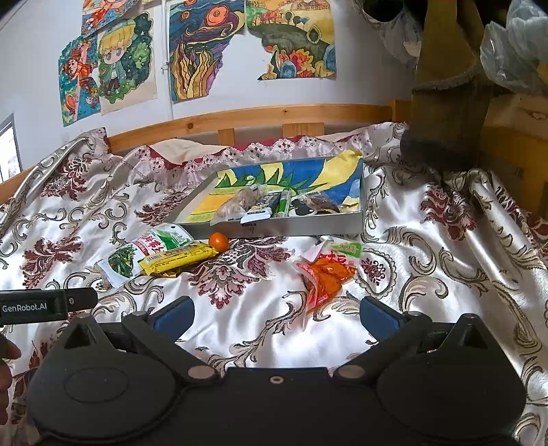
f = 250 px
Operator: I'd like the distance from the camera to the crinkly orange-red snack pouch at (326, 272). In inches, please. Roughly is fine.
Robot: I'd say 11 in.
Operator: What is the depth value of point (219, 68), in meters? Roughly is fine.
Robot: I'd estimate 0.66 m.
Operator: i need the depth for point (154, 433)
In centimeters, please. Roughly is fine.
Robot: Somewhere near 3 cm.
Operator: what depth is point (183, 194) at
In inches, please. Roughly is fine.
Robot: Roughly 24 in from the viewpoint.
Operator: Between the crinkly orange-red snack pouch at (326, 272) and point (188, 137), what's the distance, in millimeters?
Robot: Around 634 mm, point to point.
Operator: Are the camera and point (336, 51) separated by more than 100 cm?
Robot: no
